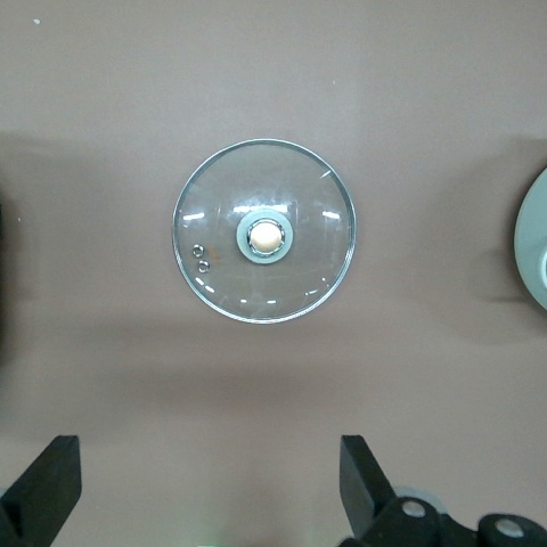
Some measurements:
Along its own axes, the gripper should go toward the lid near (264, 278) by 4.3 centimetres to the right and 2.5 centimetres up.
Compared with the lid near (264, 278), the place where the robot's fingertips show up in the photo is lower.
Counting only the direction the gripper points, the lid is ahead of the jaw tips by 42.9 centimetres.
